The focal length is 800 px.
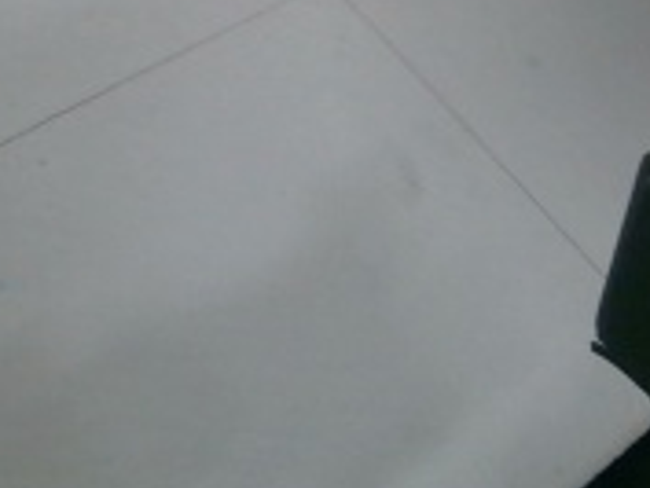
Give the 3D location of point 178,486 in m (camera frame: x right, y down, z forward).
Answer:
(-0.022, 0.036, 0.117)

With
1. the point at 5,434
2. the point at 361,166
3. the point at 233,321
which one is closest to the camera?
the point at 5,434

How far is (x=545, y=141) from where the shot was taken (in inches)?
6.75

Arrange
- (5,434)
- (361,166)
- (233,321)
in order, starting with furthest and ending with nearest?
1. (361,166)
2. (233,321)
3. (5,434)

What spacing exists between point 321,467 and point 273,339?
22 millimetres

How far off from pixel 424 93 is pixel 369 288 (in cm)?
4.7

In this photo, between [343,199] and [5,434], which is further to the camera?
[343,199]

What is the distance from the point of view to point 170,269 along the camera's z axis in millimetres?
133

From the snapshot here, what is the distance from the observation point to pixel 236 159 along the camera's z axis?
14.7 centimetres

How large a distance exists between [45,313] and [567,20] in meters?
0.13

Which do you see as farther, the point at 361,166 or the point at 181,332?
the point at 361,166

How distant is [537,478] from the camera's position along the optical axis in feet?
0.45

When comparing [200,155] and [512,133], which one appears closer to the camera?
[200,155]

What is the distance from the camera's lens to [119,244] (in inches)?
5.20

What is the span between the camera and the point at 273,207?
0.475 feet

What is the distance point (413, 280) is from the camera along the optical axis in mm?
147

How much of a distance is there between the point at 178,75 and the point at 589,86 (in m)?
0.09

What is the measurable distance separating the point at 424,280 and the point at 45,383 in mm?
69

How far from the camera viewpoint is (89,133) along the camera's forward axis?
140 millimetres

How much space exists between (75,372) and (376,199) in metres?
0.06

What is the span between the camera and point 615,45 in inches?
7.48

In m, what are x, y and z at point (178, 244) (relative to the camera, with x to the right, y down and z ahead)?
(-0.025, 0.000, 0.136)

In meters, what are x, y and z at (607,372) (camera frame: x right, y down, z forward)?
(0.047, 0.022, 0.151)
